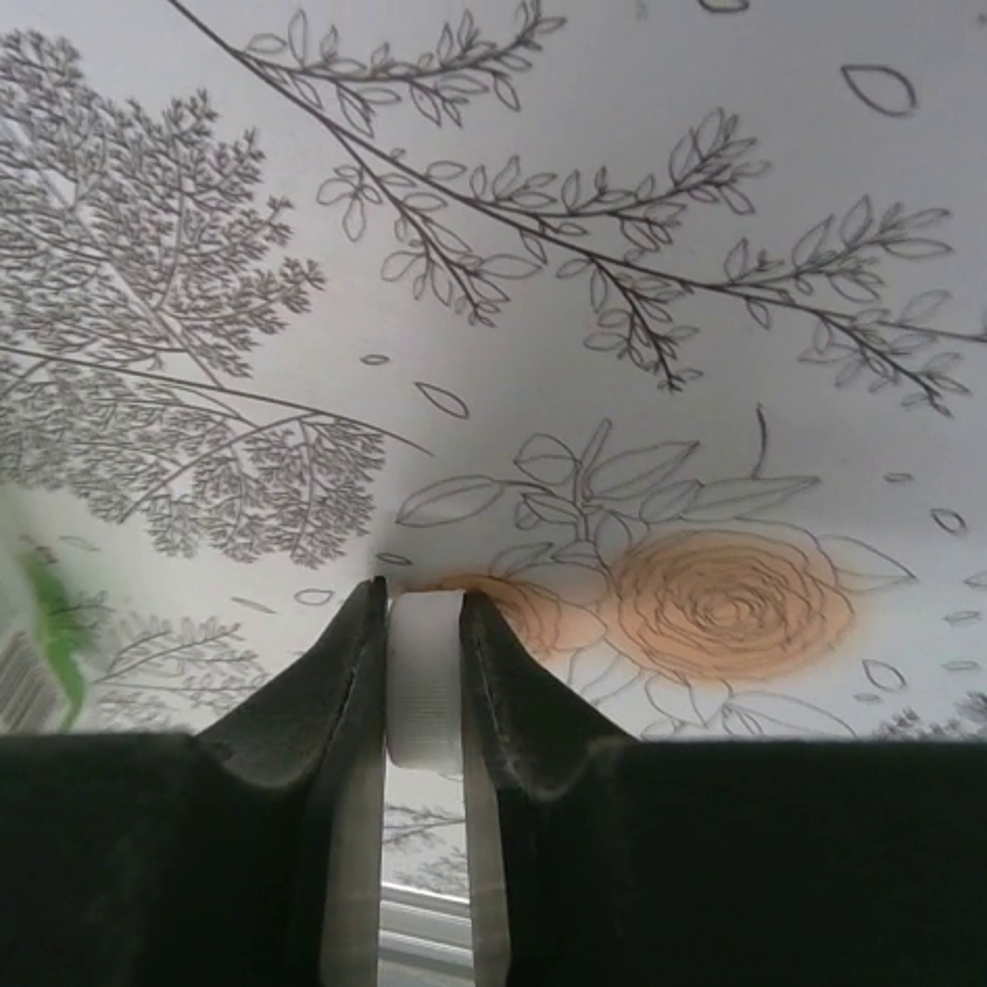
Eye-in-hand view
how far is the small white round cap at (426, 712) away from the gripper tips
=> 2 cm
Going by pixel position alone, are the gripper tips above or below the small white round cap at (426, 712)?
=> above
